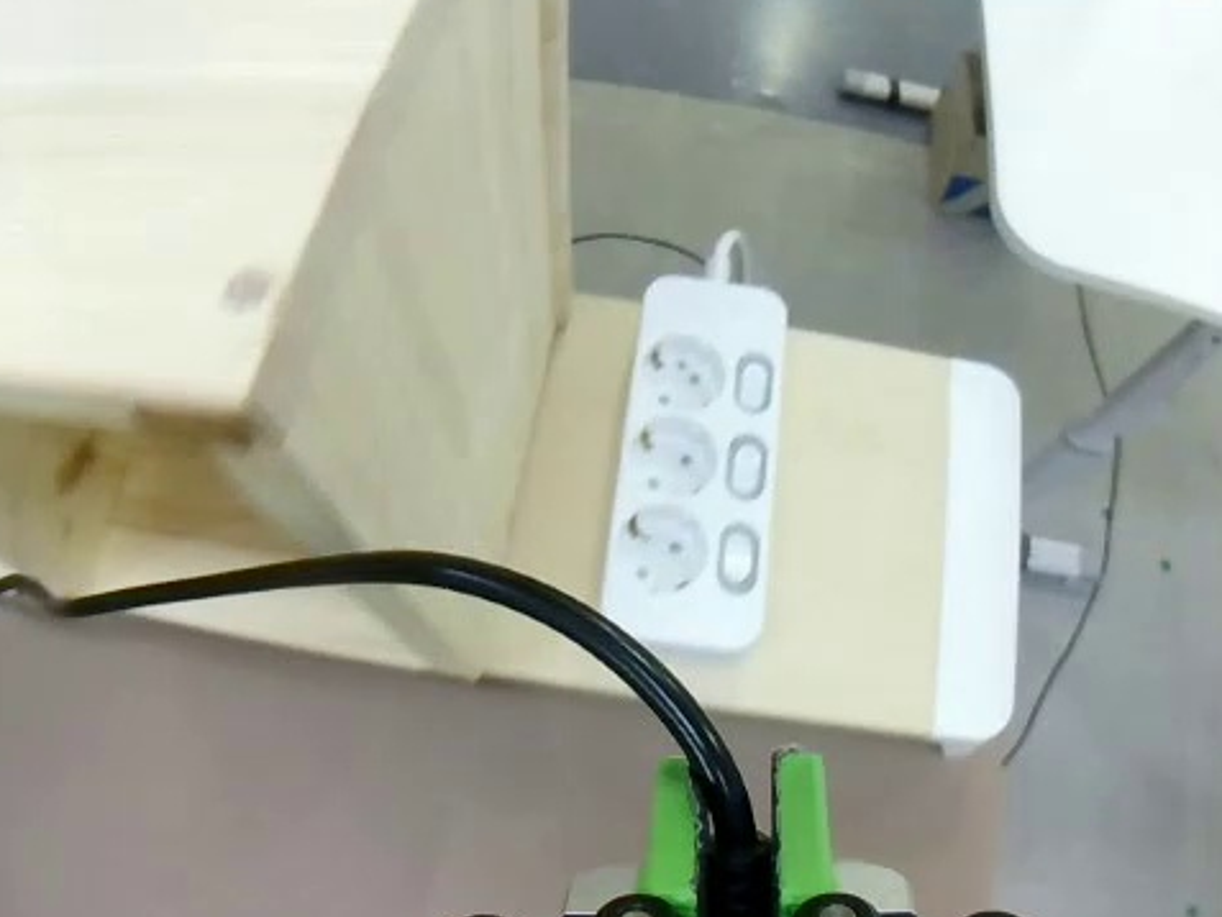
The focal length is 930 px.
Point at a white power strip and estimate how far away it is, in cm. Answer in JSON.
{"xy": [687, 551], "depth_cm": 39.1}
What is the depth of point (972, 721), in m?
0.42
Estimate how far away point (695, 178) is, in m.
1.61
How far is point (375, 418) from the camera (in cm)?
19.5
